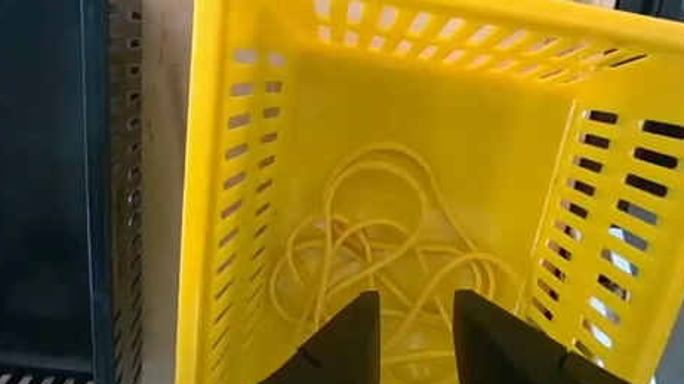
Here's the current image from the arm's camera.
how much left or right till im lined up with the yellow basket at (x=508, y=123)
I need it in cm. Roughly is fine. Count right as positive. 3
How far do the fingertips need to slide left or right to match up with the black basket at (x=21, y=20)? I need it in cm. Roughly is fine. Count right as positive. -11
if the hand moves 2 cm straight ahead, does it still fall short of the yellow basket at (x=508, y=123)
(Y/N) Y
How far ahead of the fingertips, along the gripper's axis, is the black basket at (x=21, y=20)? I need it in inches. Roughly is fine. 2
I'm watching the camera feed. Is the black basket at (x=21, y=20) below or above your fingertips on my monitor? above
